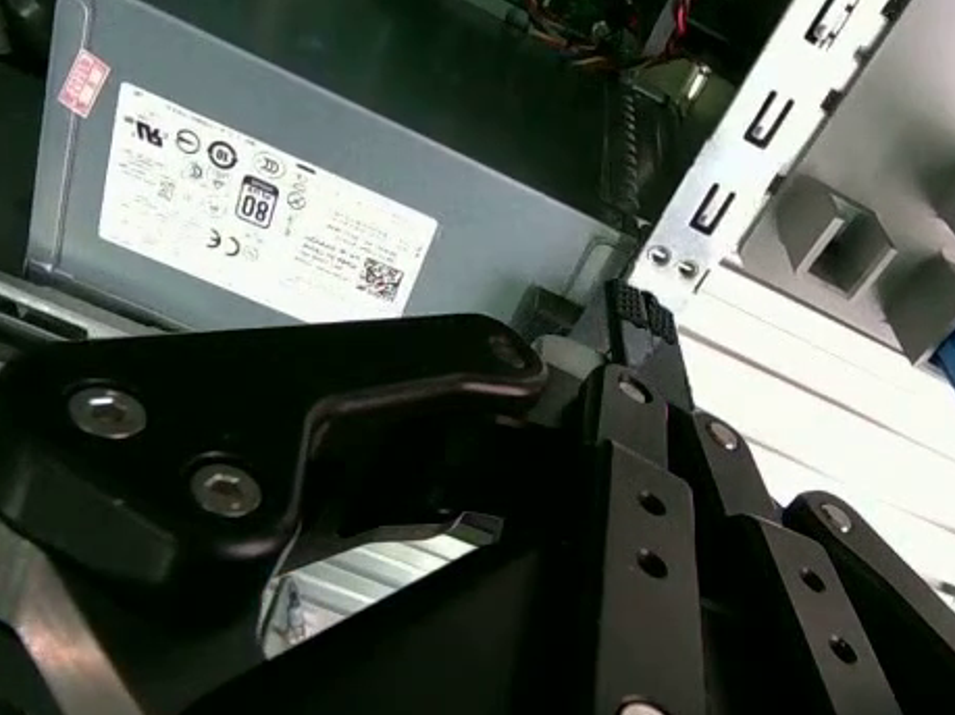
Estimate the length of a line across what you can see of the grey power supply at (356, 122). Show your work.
True size ≈ 16.4 cm
Endpoints: (42, 132), (616, 115)
Size in pixels = sqrt((616 - 42)^2 + (132 - 115)^2) = 574 px
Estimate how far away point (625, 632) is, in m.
0.073
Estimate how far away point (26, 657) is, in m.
0.077
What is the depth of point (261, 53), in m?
0.184
